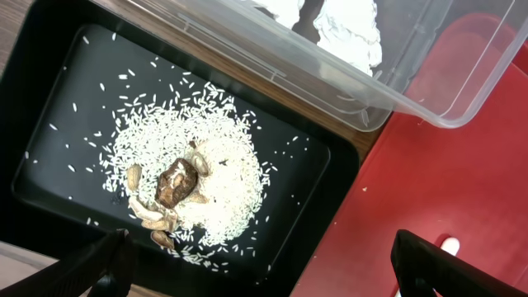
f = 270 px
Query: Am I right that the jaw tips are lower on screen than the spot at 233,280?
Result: no
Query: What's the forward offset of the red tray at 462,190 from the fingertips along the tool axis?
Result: approx. 7.1 inches
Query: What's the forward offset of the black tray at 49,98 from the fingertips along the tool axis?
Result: approx. 5.7 inches
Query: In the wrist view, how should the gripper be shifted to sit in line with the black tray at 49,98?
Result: left by 7.0 inches, up by 0.5 inches
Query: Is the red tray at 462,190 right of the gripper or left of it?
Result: right
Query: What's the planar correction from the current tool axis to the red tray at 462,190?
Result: right by 8.9 inches, down by 4.0 inches
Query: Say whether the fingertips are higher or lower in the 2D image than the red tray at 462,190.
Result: lower
